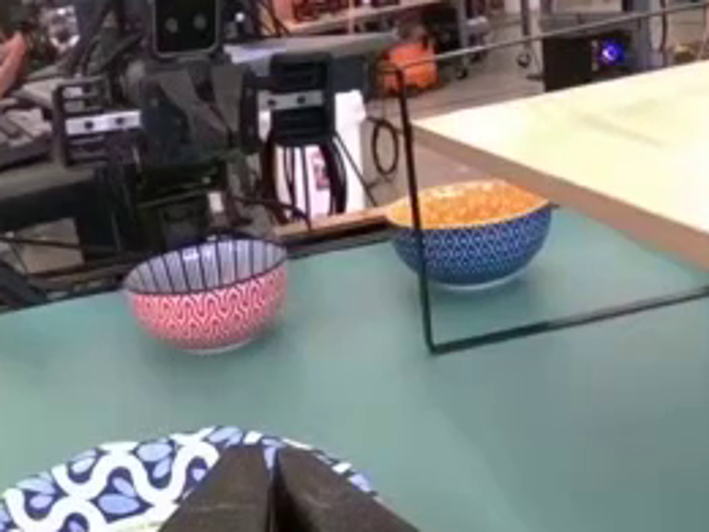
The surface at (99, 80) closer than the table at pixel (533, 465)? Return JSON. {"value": false}
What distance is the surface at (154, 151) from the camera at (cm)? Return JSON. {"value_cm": 57.0}
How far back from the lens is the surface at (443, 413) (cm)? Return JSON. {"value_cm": 50.6}
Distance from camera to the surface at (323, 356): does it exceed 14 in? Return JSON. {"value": true}
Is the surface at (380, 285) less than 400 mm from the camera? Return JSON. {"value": false}
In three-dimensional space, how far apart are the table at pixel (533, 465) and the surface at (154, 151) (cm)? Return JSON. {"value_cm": 30.2}
